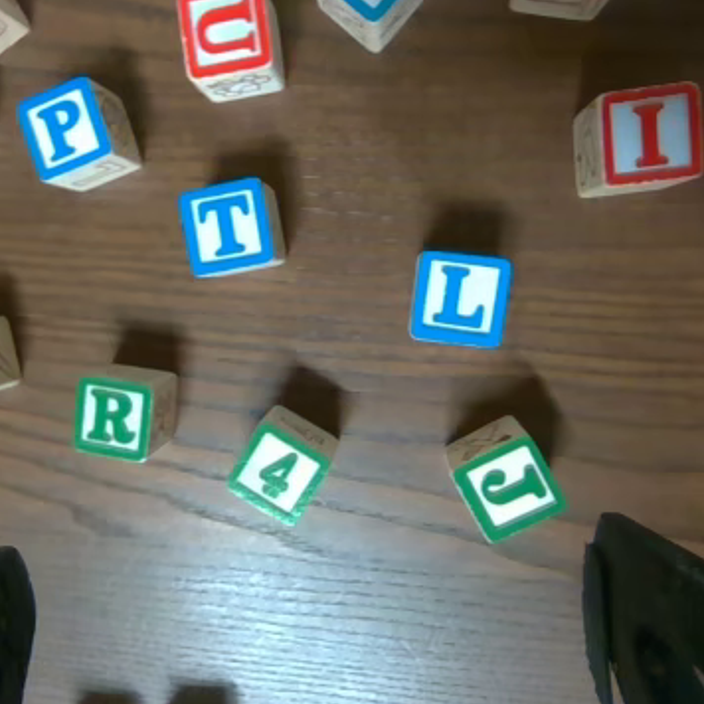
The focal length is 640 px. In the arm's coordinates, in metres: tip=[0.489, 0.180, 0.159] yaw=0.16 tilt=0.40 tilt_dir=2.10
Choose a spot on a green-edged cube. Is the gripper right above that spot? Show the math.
Green-edged cube: pixel (285, 463)
Going straight down, the gripper lands at: (354, 414)
Error right in the picture ≈ -0.022 m
Error up in the picture ≈ -0.014 m
Picture right, in the arm's axes = (cos(yaw), sin(yaw)) = (cos(0.16), sin(0.16)) = (0.987, 0.159)
Picture up, in the arm's axes = (-sin(yaw), cos(yaw)) = (-0.159, 0.987)
Move = error right × picture right + error up × picture up = -0.022 × (0.987, 0.159) + (-0.014) × (-0.159, 0.987) = (-0.019, -0.017) m
Target = tip + move = (0.489, 0.180) + (-0.019, -0.017) = (0.470, 0.163) m
Distance to move = √((-0.019)² + (-0.017)²) = 0.025 m
Lined up (within 0.02 m)? 0.025 ≥ 0.02, so no
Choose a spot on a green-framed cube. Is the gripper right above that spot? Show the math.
Green-framed cube: pixel (127, 394)
Going straight down, the gripper lands at: (354, 414)
Error right in the picture ≈ -0.081 m
Error up in the picture ≈ 0.010 m
Picture right, in the arm's axes = (cos(yaw), sin(yaw)) = (cos(0.16), sin(0.16)) = (0.987, 0.159)
Picture up, in the arm's axes = (-sin(yaw), cos(yaw)) = (-0.159, 0.987)
Move = error right × picture right + error up × picture up = -0.081 × (0.987, 0.159) + 0.010 × (-0.159, 0.987) = (-0.082, -0.003) m
Target = tip + move = (0.489, 0.180) + (-0.082, -0.003) = (0.407, 0.177) m
Distance to move = √((-0.082)² + (-0.003)²) = 0.082 m
Lined up (within 0.02 m)? 0.082 ≥ 0.02, so no
